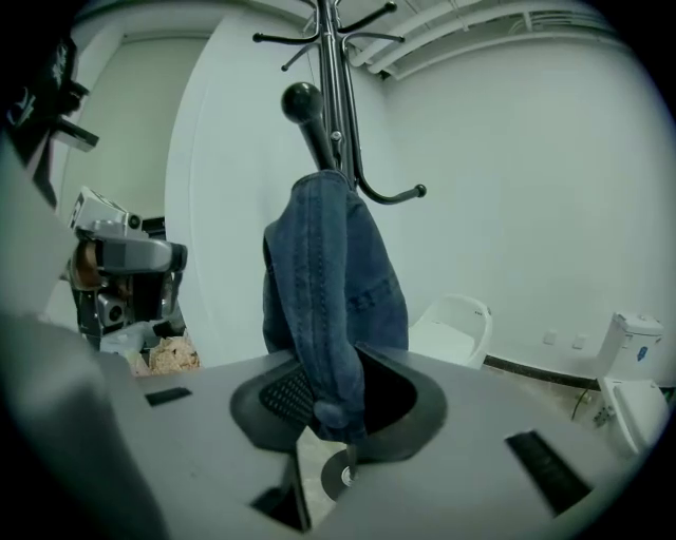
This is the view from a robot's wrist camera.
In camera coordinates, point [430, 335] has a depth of 30.6 in.
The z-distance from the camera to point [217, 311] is 22.3 in.
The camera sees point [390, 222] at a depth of 50.8 in.
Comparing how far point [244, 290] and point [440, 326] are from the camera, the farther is point [440, 326].
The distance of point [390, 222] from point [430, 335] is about 36.5 in.
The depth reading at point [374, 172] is 43.6 in.
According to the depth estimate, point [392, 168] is 49.3 in from the camera.
